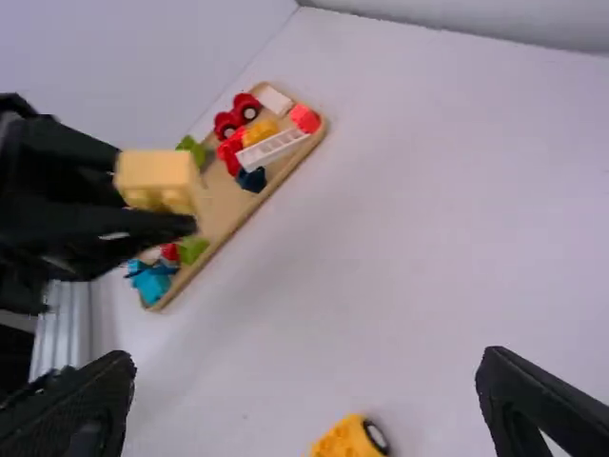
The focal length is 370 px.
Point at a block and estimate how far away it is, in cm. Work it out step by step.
Location: (265, 128)
Edges: (242, 139), (276, 123)
Size in pixels = √((276 - 242)² + (139 - 123)²) = 38 px
Real size ≈ 6.0 cm
Distance from the camera = focal length × real size / size in pixels = 370 × 6.0 / 38 = 58.4 cm
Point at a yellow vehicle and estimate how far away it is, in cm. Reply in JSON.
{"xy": [356, 437], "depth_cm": 26.5}
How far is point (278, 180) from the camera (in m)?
0.507
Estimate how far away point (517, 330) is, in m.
0.261
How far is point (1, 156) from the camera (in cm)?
16.8
